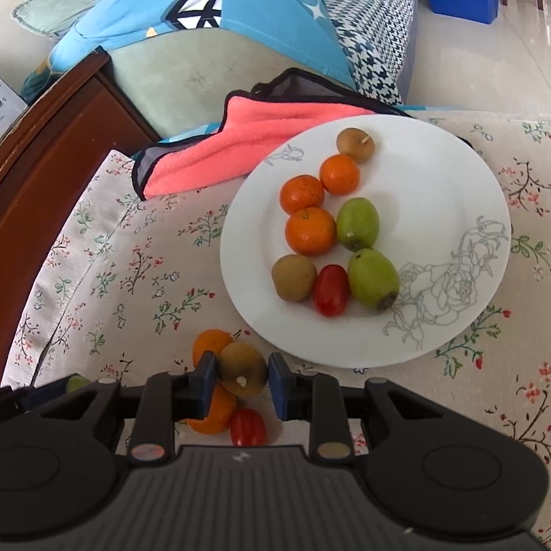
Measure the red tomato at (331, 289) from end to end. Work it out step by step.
True span ~ 3.0 cm
Opposite edges: (323, 315), (340, 265)
Span in pixels = sqrt((340 - 323)**2 + (315 - 265)**2) = 53 px
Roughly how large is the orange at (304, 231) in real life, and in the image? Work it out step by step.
True span ~ 3.3 cm
Opposite edges: (285, 231), (336, 231)
Span in pixels = 336 - 285 = 51 px
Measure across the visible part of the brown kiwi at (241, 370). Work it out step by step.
True span ~ 2.2 cm
Opposite edges: (225, 387), (259, 352)
Span in pixels = sqrt((259 - 225)**2 + (387 - 352)**2) = 49 px
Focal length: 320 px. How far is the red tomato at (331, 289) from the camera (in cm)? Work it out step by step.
Distance = focal length * true span / span in pixels = 320 * 3.0 / 53 = 18.1 cm
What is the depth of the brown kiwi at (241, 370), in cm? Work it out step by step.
Distance = focal length * true span / span in pixels = 320 * 2.2 / 49 = 14.4 cm
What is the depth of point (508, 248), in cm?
12.9
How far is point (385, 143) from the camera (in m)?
0.209
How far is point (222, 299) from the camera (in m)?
0.230
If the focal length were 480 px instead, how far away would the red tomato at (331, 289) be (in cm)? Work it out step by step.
Distance = focal length * true span / span in pixels = 480 * 3.0 / 53 = 27.2 cm
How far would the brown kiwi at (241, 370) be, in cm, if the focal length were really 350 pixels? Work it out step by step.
Distance = focal length * true span / span in pixels = 350 * 2.2 / 49 = 15.7 cm
